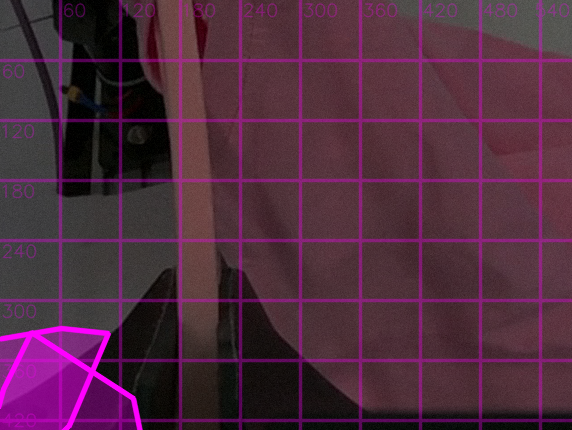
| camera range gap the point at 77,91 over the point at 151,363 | 43.7cm |
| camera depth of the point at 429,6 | 53.6cm |
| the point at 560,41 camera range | 48.8cm |
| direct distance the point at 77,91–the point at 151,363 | 47.4cm |
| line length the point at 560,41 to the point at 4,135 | 43.6cm |
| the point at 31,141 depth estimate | 55.8cm |
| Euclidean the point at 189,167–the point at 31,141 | 48.3cm |
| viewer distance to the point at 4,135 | 57.0cm |
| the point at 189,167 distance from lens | 11.9cm |
